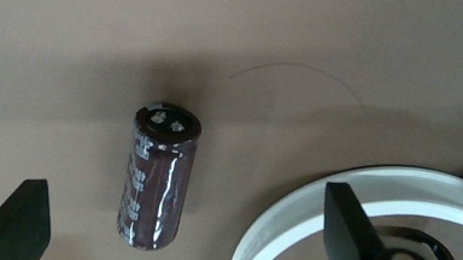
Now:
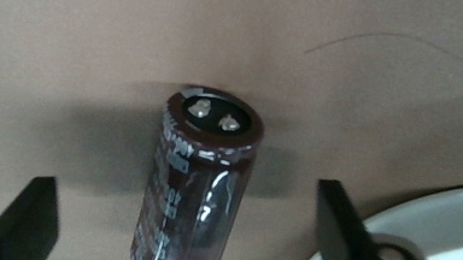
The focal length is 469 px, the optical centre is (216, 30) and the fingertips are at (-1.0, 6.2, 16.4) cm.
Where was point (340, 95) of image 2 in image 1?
[257, 105]
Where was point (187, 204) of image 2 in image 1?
[150, 181]
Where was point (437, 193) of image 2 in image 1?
[333, 174]
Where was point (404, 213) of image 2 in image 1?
[312, 189]
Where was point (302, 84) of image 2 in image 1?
[229, 98]
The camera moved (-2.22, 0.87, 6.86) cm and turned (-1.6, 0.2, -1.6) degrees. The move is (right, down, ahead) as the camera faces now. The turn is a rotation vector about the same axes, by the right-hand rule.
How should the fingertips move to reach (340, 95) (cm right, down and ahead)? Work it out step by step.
Match in image 1: (257, 105)
Lens distortion: small
Corrected for the turn = (257, 105) rotated by (1.6, -0.2, 1.6) degrees = (253, 93)
Shift in x = 253 − 340 = -87 px
Pixels from centre = 253 − 216 = 37 px
Depth = (focal length × move right − pixels from centre × move ahead) ÷ shift = (469 × (-2.22) − 37 × 6.86) ÷ (-87) = (-1041.18 − 253.82) ÷ (-87) = -1295 ÷ (-87) = 14.9 cm
Right of the camera = (x − centre x) × depth ÷ focal length = (340 − 216) × 14.9 ÷ 469 = 3.9 cm
Down from the camera = (y − centre y) × depth ÷ focal length = (95 − 30) × 14.9 ÷ 469 = 2.1 cm
Offset = (right, down, depth) − fingertips = (3.9, 2.1, 14.9) − (-1.0, 6.2, 16.4) = (4.9, -4.1, -1.5) cm
Between the fingers? no
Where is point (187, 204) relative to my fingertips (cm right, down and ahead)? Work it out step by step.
Match in image 1: (150, 181)
Lens distortion: small
Corrected for the turn = (150, 181) rotated by (1.6, -0.2, 1.6) degrees = (145, 165)
Shift in x = 145 − 187 = -42 px
Pixels from centre = 145 − 216 = -71 px
Depth = (focal length × move right − pixels from centre × move ahead) ÷ shift = (469 × (-2.22) − (-71) × 6.86) ÷ (-42) = (-1041.18 − (-487.06)) ÷ (-42) = -554.12 ÷ (-42) = 13.2 cm
Right of the camera = (x − centre x) × depth ÷ focal length = (187 − 216) × 13.2 ÷ 469 = -0.8 cm
Down from the camera = (y − centre y) × depth ÷ focal length = (204 − 30) × 13.2 ÷ 469 = 4.9 cm
Offset = (right, down, depth) − fingertips = (-0.8, 4.9, 13.2) − (-1.0, 6.2, 16.4) = (0.2, -1.3, -3.2) cm
Between the fingers? maybe
